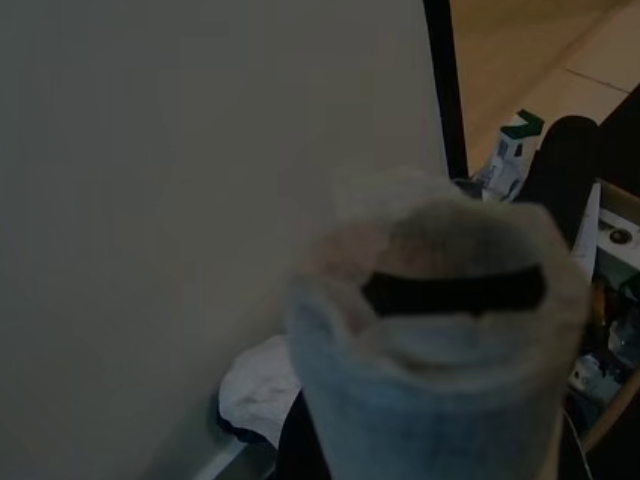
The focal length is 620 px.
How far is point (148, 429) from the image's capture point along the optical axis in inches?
22.44

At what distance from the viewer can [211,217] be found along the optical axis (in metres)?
0.494

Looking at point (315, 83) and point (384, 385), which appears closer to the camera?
point (384, 385)

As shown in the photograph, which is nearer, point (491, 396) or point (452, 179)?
point (491, 396)

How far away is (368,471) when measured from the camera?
68mm

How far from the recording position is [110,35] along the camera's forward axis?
1.200 feet

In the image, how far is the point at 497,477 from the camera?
76 millimetres

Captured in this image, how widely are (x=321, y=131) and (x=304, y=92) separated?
0.046 meters

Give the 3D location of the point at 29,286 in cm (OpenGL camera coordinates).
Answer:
(-18.6, -3.0, -41.3)

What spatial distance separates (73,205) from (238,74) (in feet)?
0.465

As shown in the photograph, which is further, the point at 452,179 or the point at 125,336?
the point at 452,179

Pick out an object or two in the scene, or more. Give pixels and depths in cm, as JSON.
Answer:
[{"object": "broom handle", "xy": [434, 372], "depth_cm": 8.2}]

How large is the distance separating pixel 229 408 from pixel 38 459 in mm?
147

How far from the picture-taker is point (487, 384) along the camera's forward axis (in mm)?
82

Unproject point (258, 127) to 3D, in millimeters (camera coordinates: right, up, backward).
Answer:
(-47, 87, -479)

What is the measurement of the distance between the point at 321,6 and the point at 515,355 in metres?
0.424

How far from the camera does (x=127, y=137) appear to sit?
0.406 metres

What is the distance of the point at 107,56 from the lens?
0.371m
